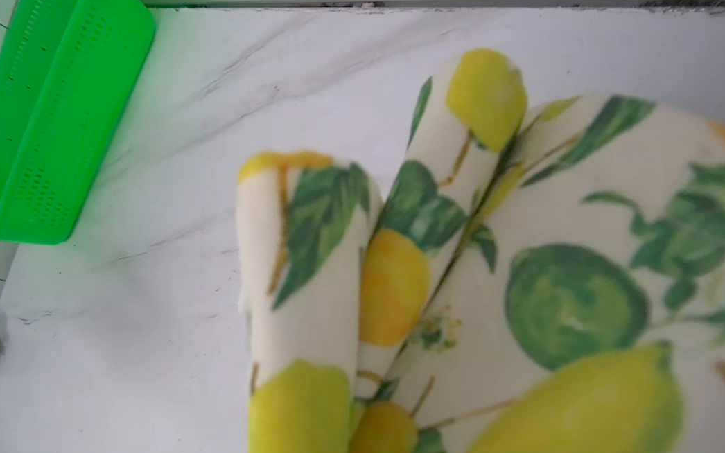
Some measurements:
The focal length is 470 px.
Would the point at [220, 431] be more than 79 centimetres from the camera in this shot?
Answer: Nope
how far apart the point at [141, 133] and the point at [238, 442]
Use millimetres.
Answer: ~365 millimetres
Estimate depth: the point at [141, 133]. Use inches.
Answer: ~20.6 inches
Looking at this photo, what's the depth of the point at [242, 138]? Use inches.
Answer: ~16.3 inches
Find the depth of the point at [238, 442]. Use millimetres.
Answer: ~320 millimetres
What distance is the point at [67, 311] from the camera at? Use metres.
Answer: ~0.524 metres
